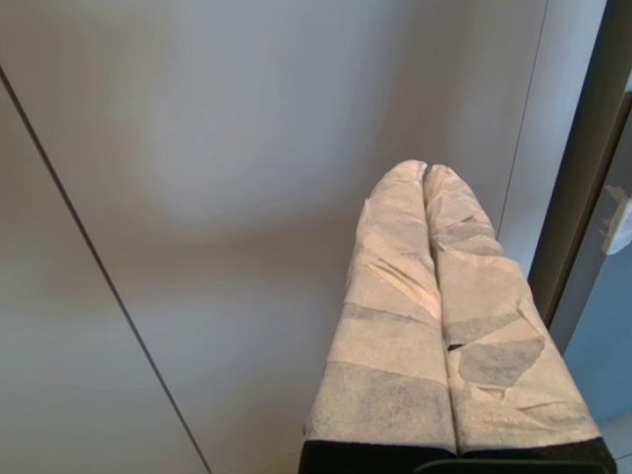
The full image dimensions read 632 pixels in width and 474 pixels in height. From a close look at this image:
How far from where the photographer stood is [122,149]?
488 millimetres

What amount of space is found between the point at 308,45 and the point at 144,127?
0.489 ft

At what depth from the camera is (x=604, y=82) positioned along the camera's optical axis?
0.59m

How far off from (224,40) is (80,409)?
50.7 cm

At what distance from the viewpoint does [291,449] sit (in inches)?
39.86

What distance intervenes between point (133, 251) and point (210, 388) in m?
0.29

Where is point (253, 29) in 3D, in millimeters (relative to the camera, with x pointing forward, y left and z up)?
(445, 47, 161)

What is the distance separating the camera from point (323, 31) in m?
0.46

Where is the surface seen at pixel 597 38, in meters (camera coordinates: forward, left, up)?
(0.579, -0.302, 0.214)

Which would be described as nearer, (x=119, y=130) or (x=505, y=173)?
(x=119, y=130)

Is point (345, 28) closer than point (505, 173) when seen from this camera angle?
Yes

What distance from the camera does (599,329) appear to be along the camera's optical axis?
0.81 m

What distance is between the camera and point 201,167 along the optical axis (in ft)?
1.71

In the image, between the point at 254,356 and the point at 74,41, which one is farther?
the point at 254,356

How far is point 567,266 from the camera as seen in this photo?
76.8 centimetres

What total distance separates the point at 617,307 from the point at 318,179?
49.3 cm

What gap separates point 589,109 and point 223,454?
74.4 centimetres

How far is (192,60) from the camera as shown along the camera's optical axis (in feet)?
1.47

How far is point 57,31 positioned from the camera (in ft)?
1.33

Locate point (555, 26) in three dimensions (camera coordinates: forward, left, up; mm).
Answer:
(520, -229, 201)

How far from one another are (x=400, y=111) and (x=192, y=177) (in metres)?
0.20
